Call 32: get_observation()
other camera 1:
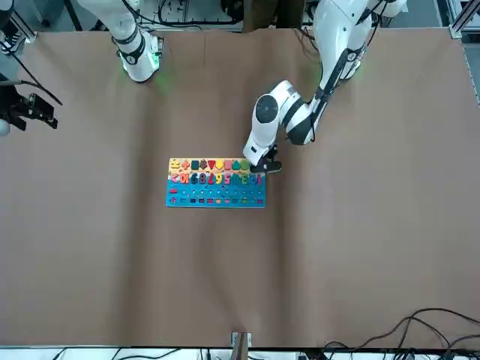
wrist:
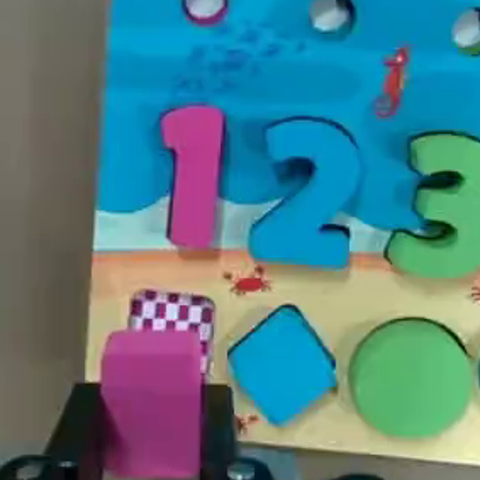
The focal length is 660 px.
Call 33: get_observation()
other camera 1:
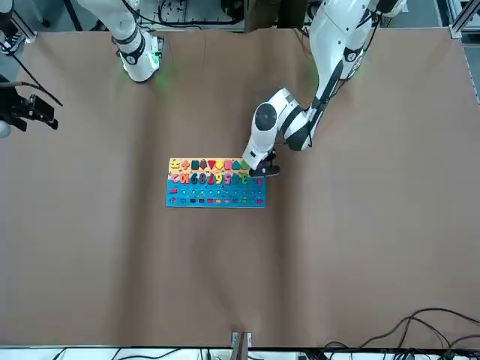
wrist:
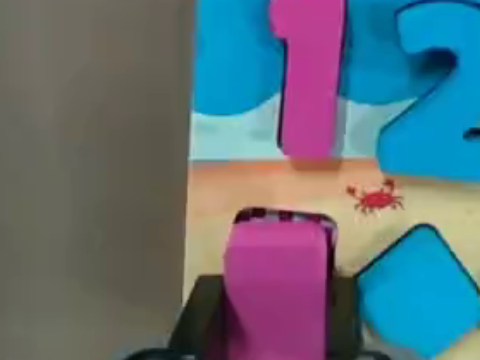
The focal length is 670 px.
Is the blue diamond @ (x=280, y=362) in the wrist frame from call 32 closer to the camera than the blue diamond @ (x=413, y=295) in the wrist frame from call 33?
no

